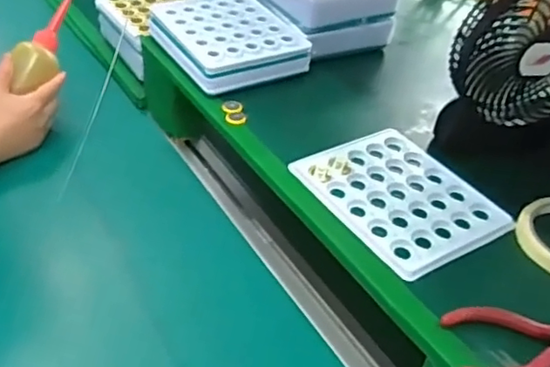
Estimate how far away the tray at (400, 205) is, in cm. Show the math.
Edge pixels: (288, 165), (514, 224)
True size ~ 20.8 cm
Size in the image = sqrt((514 - 288)**2 + (224 - 165)**2) = 234 px
Focal length ~ 570 px
Depth = focal length * true size / size in the image = 570 * 20.8 / 234 = 50.7 cm
